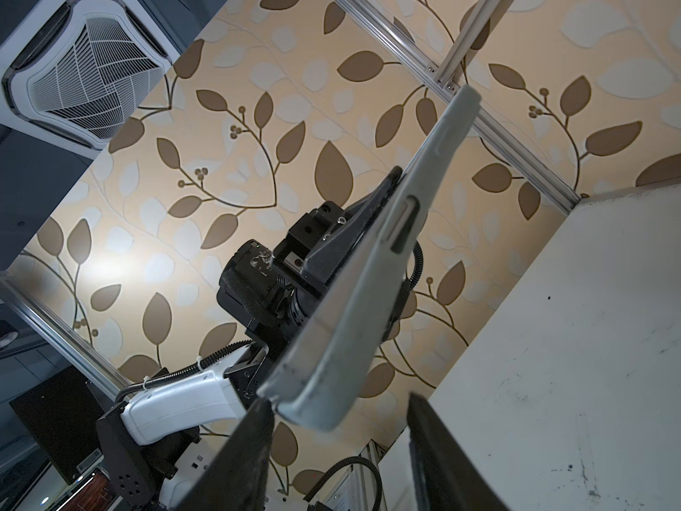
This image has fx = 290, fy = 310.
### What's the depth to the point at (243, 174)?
678mm

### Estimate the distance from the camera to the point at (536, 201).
708mm

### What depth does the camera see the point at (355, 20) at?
685mm

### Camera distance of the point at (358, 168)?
694mm

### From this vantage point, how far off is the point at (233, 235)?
681mm

